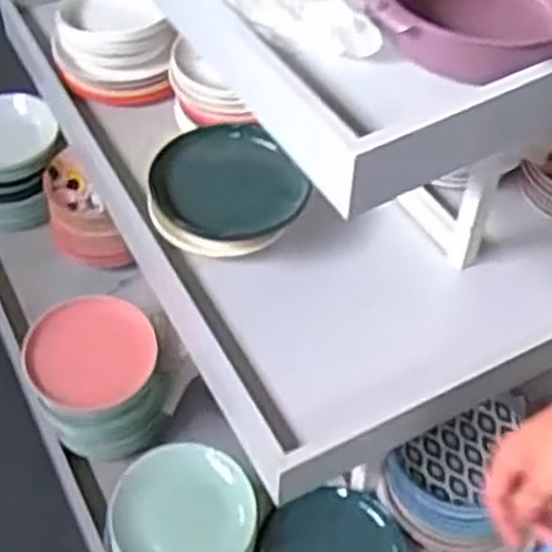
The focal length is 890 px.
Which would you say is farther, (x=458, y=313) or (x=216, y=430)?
(x=216, y=430)

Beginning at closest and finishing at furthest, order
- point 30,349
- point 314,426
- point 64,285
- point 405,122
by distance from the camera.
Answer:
point 405,122 → point 314,426 → point 30,349 → point 64,285

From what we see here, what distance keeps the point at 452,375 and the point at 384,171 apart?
0.347 meters

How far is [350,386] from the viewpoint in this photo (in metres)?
1.061

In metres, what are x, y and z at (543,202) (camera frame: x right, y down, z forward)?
(0.355, -0.099, 1.205)

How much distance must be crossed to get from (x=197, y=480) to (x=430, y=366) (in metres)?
0.357

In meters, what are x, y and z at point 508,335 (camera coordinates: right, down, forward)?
(0.277, 0.069, 1.095)

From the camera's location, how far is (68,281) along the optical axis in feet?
5.307

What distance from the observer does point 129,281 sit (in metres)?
1.596

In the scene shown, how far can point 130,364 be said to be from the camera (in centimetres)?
135.9

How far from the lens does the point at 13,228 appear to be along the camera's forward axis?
1710mm

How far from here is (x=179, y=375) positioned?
1.412 metres

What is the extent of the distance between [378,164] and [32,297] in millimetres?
972

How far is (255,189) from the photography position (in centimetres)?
119.4

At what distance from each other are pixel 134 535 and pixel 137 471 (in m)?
0.100

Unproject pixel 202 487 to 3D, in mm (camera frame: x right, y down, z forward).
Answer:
(-96, 271, 1187)

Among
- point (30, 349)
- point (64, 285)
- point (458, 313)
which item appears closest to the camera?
point (458, 313)

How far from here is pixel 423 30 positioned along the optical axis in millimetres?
814

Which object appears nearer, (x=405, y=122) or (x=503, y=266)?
(x=405, y=122)

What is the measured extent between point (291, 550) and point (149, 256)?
440 millimetres

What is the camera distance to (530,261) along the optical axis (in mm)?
1194

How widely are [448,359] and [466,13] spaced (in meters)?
0.400
